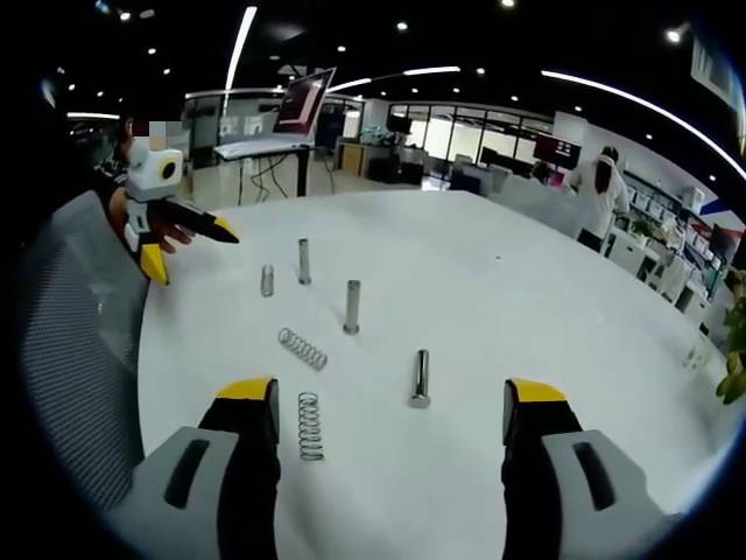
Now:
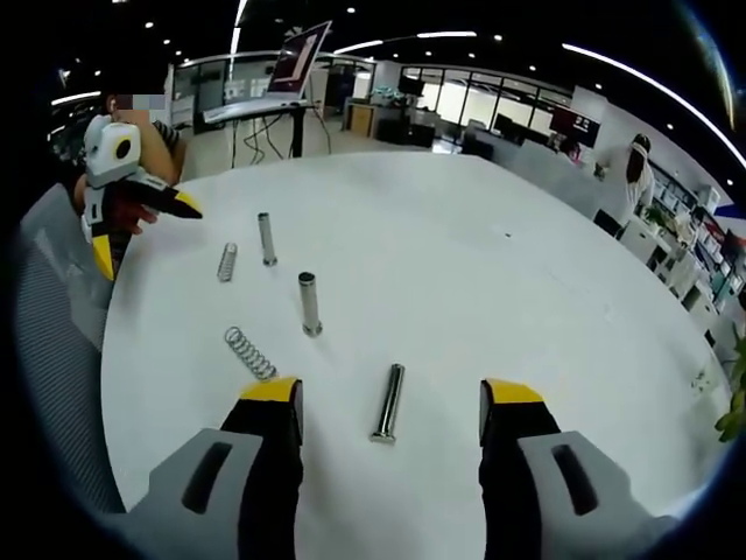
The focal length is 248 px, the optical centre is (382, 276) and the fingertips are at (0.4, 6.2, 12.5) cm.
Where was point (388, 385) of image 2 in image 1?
[417, 364]
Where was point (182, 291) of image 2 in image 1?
[225, 303]
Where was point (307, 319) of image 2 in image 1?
[348, 319]
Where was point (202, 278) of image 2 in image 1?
[243, 293]
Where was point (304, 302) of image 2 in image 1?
[349, 305]
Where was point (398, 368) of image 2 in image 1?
[423, 352]
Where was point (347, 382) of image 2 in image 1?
[384, 365]
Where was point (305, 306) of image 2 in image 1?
[349, 308]
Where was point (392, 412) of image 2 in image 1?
[425, 380]
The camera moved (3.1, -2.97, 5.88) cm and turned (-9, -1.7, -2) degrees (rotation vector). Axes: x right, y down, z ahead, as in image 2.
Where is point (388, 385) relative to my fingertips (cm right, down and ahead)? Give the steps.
Match in image 1: (417, 364)
Lens distortion: small
With the camera's turn undone = (417, 364) rotated by (9, 1.7, 2) degrees = (421, 324)
Parallax in y = 324 − 385 = -61 px
Pixels from centre = 324 − 276 = 48 px
Depth = (focal length × move down − pixels from centre × move ahead) ÷ parallax = (248 × (-2.97) − 48 × 5.88) ÷ (-61) = (-736.56 − 282.24) ÷ (-61) = -1018.8 ÷ (-61) = 16.7 cm
Right of the camera ≈ 0.4 cm
Down from the camera ≈ 7.9 cm
From the fingertips = (right, down, depth) − fingertips = (0.4, 7.9, 16.7) − (0.4, 6.2, 12.5) = (0.0, 1.7, 4.2) cm
Between the fingers? no
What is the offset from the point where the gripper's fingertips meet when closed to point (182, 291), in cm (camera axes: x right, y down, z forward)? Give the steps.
Match in image 1: (225, 303)
Lens distortion: too large to triangulate
Depth ≈ 19.6 cm
Right of the camera ≈ -21.0 cm
Down from the camera ≈ 1.5 cm
From the fingertips = (right, down, depth) − fingertips = (-21.0, 1.5, 19.6) − (0.4, 6.2, 12.5) = (-21.4, -4.7, 7.1) cm
Between the fingers? no
